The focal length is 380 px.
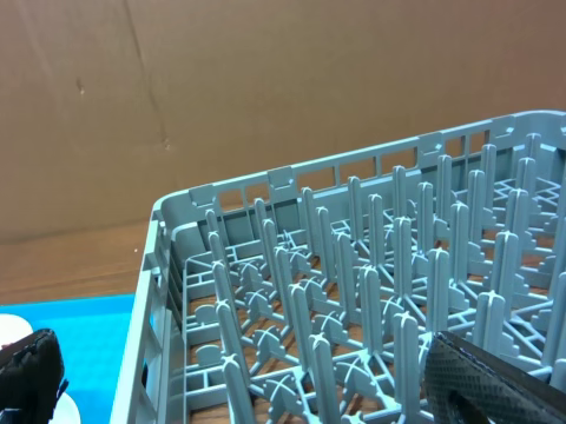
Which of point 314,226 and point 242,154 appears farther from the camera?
point 242,154

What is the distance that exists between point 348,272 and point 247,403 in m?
0.145

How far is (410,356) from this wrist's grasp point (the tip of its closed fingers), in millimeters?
173

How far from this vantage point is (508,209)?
35.8 centimetres

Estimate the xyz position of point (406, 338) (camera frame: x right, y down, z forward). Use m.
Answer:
(0.070, 0.073, 0.230)

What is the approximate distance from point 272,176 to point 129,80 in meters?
0.269

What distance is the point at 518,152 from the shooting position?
49.7 cm

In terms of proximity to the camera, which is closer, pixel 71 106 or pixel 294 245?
pixel 294 245

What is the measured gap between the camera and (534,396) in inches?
2.66

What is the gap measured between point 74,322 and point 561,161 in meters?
0.583

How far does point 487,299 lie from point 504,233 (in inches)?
2.87

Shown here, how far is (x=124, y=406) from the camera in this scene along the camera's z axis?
0.187m

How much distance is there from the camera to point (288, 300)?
33.1 cm

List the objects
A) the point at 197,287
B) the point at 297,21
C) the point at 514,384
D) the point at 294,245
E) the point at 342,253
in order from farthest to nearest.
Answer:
the point at 297,21, the point at 294,245, the point at 197,287, the point at 342,253, the point at 514,384

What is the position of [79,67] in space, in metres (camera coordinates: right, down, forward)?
(-0.293, -0.208, 0.519)

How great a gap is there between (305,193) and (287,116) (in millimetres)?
178

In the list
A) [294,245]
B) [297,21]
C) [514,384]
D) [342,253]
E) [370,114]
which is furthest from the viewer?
[370,114]

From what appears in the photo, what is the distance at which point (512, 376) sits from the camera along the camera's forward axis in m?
0.074

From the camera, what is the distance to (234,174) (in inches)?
23.86

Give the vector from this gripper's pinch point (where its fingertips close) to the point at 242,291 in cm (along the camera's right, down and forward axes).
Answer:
(-3.3, 4.9, 30.4)

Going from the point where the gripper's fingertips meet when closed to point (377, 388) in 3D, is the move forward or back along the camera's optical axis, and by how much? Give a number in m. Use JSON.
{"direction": "forward", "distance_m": 0.182}

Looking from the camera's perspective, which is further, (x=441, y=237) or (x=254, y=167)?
(x=254, y=167)

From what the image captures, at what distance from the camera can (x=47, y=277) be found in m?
0.509

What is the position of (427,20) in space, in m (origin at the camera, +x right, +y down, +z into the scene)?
(0.191, -0.256, 0.529)

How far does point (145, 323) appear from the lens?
0.812ft

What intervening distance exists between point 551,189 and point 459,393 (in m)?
0.472

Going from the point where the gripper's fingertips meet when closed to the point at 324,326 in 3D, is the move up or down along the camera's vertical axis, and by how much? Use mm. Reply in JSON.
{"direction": "down", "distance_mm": 59}
